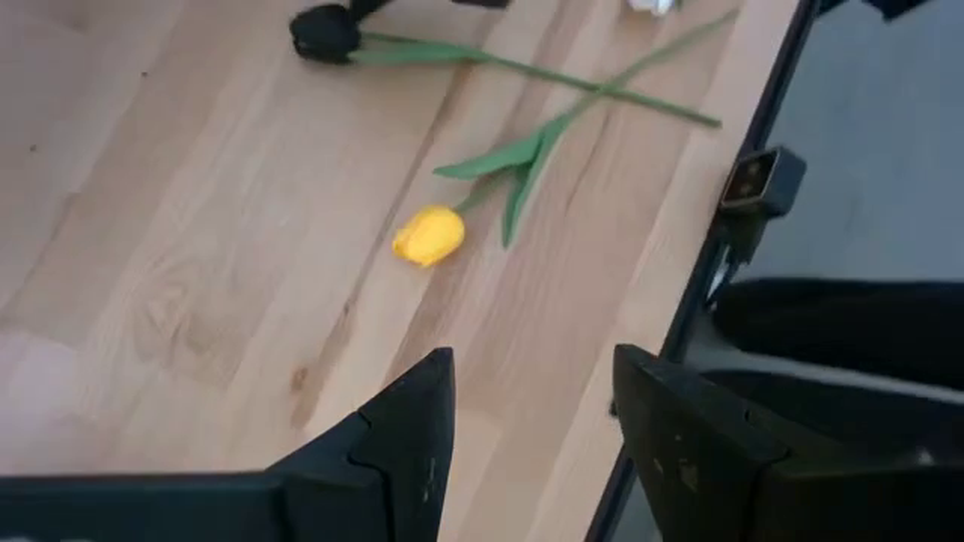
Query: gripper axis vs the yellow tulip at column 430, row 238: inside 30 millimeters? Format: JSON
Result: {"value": false}
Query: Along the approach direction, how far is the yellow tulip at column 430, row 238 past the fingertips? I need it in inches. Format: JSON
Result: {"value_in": 8.5}
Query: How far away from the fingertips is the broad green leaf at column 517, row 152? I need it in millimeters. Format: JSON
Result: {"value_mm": 282}
